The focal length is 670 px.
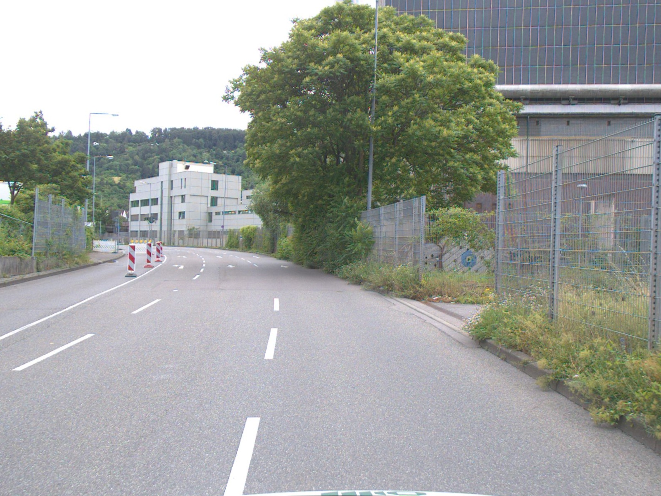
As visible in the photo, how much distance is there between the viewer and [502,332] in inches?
370

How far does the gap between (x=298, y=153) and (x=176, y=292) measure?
999 cm

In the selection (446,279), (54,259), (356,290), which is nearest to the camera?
(446,279)

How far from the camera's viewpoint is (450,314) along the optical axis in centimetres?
1461

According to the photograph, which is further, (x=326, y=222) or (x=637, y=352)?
(x=326, y=222)

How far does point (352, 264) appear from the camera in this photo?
2736cm

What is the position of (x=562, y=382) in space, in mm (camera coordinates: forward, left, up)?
(6981, -2441, -1342)

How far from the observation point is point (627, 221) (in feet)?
22.6

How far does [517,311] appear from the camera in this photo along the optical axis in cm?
972

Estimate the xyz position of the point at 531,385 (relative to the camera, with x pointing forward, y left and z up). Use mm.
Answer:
(7408, -2240, -1456)

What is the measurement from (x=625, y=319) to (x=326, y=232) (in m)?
25.6

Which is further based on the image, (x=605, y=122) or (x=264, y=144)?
(x=605, y=122)

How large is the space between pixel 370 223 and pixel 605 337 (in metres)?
19.1

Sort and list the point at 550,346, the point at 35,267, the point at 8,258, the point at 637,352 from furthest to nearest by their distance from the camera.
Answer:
the point at 35,267 → the point at 8,258 → the point at 550,346 → the point at 637,352

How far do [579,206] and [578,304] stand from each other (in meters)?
1.16

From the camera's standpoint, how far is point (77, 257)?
34.7 metres

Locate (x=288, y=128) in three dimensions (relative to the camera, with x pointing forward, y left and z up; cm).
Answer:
(2807, 175, 480)

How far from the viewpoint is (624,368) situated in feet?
19.9

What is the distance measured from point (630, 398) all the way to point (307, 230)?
3402 centimetres

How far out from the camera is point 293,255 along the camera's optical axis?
46.8 metres

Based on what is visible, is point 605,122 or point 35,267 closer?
point 35,267

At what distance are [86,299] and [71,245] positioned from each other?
1712 centimetres

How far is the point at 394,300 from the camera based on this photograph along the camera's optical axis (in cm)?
1805
